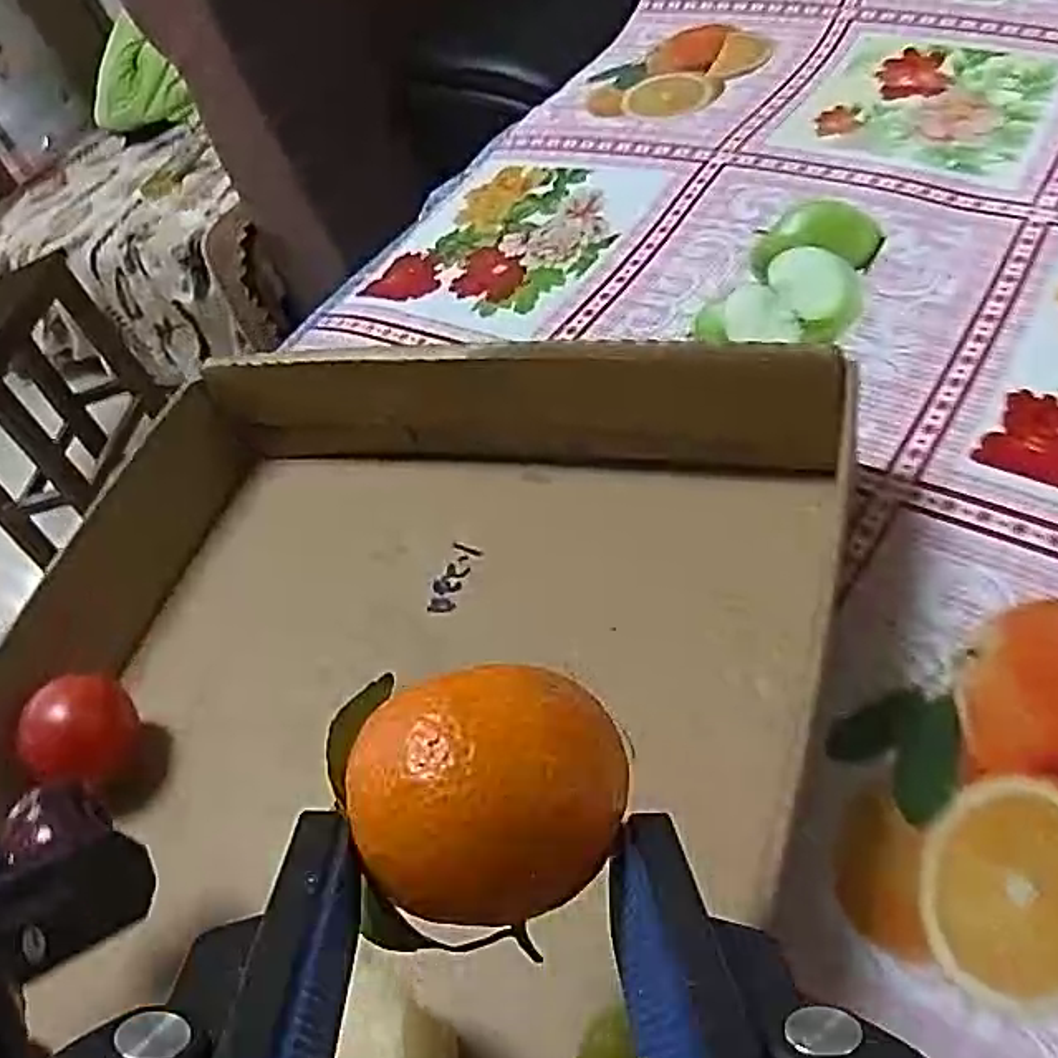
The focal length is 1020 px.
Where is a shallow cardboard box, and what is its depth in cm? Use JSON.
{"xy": [638, 512], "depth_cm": 25.7}
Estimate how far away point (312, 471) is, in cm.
31.9
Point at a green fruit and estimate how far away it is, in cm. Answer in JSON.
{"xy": [823, 221], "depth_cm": 30.7}
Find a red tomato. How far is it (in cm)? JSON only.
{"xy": [78, 729], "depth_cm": 24.4}
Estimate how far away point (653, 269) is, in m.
0.33
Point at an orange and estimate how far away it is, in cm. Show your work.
Position in the image: (482, 782)
Endpoints: (345, 795), (628, 795)
Size in the image = 628 - 345 = 283 px
True size ≈ 3.3 cm
Depth = focal length × true size / size in the image = 1020 × 3.3 / 283 = 11.9 cm
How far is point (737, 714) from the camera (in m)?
0.21
